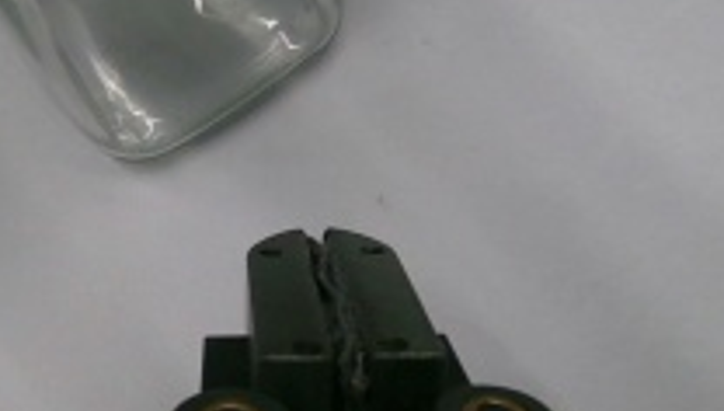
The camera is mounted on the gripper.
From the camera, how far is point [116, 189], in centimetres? 17.6 cm
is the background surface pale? Yes, it's a plain light grey or white.
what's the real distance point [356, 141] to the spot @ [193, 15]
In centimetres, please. 5.3 cm
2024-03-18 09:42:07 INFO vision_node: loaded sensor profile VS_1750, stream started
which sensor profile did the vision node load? VS_1750
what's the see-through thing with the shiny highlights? a clear glass or plastic container
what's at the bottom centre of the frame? the black gripper jaws
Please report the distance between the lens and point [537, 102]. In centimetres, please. 18.6 cm
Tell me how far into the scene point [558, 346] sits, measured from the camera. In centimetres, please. 16.1 cm
